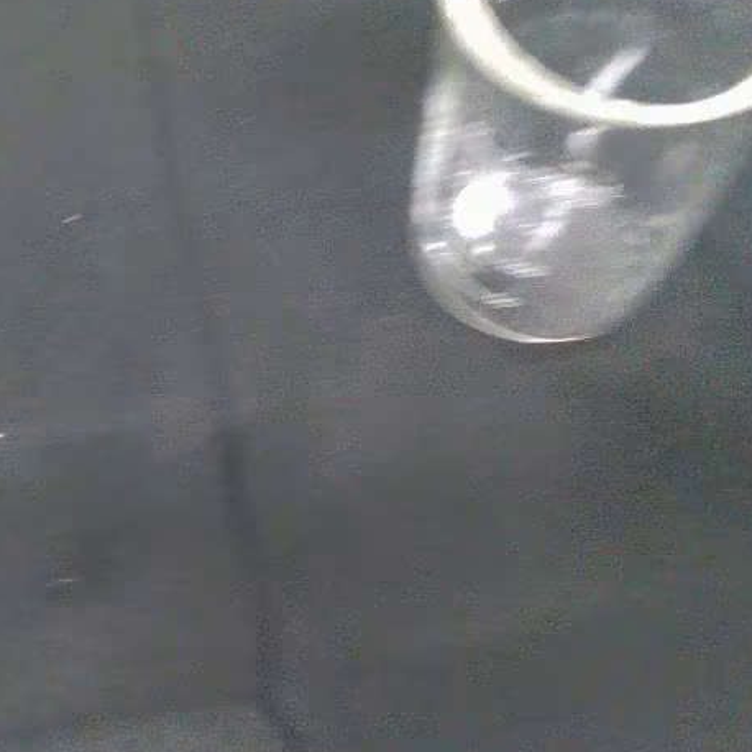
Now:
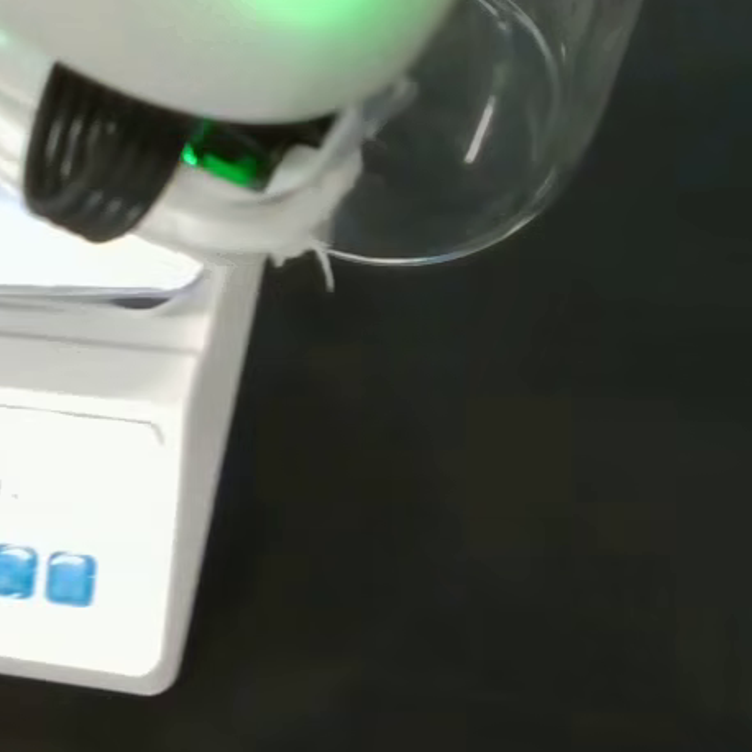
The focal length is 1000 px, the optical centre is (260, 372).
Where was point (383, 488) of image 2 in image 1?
out of view
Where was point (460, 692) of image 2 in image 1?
out of view
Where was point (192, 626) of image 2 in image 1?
out of view
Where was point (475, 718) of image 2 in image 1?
out of view
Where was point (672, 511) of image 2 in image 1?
out of view
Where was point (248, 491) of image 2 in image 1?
out of view
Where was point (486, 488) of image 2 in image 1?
out of view
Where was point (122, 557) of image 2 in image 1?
out of view
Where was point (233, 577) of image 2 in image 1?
out of view
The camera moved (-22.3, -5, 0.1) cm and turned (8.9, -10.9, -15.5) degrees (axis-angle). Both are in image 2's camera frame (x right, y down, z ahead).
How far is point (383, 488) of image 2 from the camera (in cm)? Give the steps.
In image 1: out of view, so can't triangulate
Estimated depth ≈ 31.0 cm
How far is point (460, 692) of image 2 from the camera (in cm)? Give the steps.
In image 1: out of view, so can't triangulate
Estimated depth ≈ 27.5 cm
